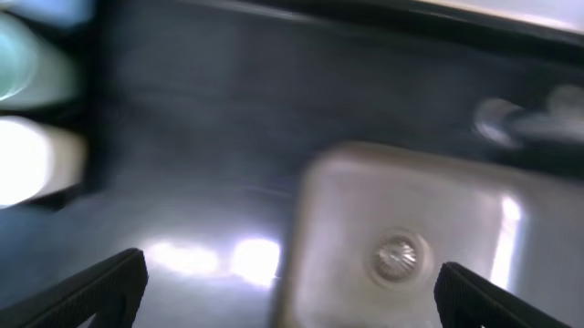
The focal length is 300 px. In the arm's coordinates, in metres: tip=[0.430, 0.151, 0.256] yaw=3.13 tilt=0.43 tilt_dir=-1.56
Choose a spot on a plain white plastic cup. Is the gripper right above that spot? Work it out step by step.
Plain white plastic cup: pixel (43, 151)
Going straight down, the gripper lands at: (294, 183)
Error right in the image ≈ -0.214 m
Error up in the image ≈ 0.033 m
Image right, in the arm's axes = (cos(yaw), sin(yaw)) = (cos(3.13), sin(3.13)) = (-1.000, 0.012)
Image up, in the arm's axes = (-sin(yaw), cos(yaw)) = (-0.012, -1.000)
Move = error right * image right + error up * image up = -0.214 * (-1.000, 0.012) + 0.033 * (-0.012, -1.000) = (0.214, -0.036) m
Target = tip + move = (0.430, 0.151) + (0.214, -0.036) = (0.644, 0.115) m
Distance to move = sqrt(0.214^2 + (-0.036)^2) = 0.217 m
Lined up (within 0.02 m)? 0.217 >= 0.02, so no
